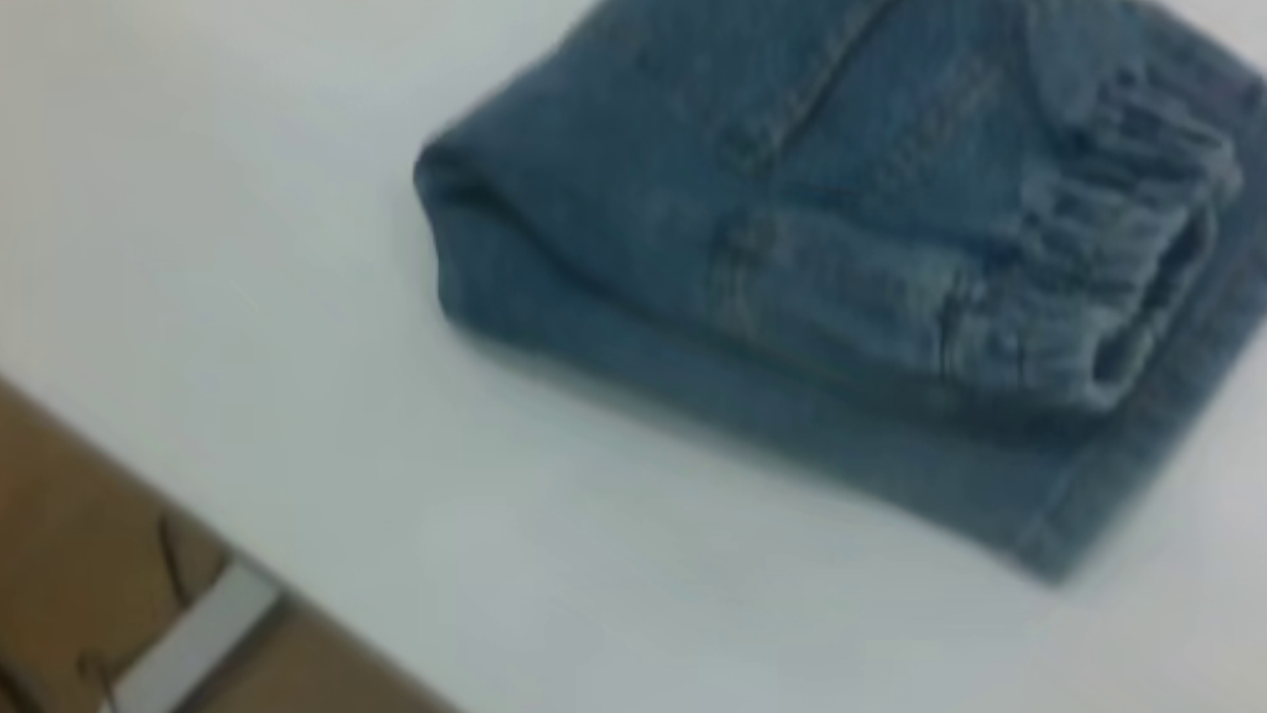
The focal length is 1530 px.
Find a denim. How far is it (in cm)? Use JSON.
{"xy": [865, 185], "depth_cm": 52.0}
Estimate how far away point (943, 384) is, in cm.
46.2
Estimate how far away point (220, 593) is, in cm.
152.9
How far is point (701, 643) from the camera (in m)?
0.47
